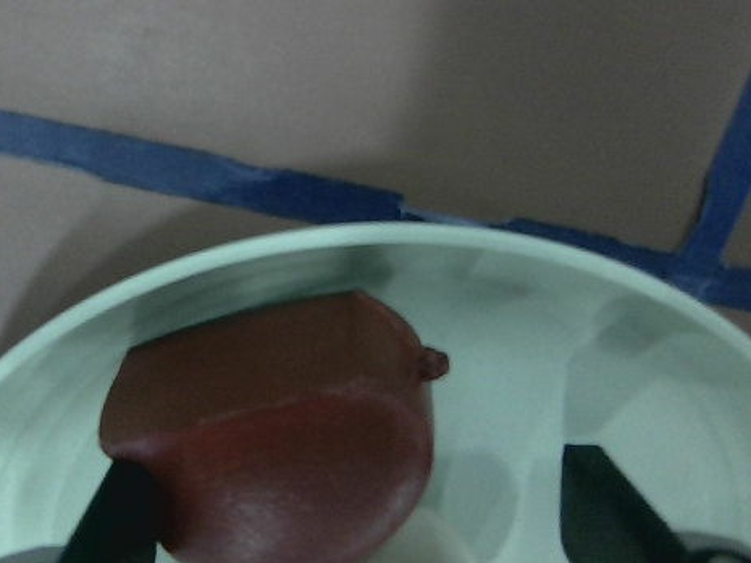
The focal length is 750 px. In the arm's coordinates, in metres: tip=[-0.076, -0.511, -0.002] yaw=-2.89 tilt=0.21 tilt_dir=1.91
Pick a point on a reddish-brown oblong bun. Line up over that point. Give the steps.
Reddish-brown oblong bun: at (268, 439)
Spot straight below the gripper: (354, 477)
Error right in the picture ≈ -0.017 m
Error up in the picture ≈ 0.033 m
Picture right, in the arm's axes = (cos(yaw), sin(yaw)) = (cos(-2.89), sin(-2.89)) = (-0.969, -0.249)
Picture up, in the arm's axes = (-sin(yaw), cos(yaw)) = (0.249, -0.969)
Move = error right * picture right + error up * picture up = -0.017 * (-0.969, -0.249) + 0.033 * (0.249, -0.969) = (0.025, -0.028) m
Goal = tip + move = (-0.076, -0.511) + (0.025, -0.028) = (-0.051, -0.539) m
Distance to move = sqrt(0.025^2 + (-0.028)^2) = 0.038 m
Lined up before the move (within 0.02 m)? 0.038 >= 0.02, so no
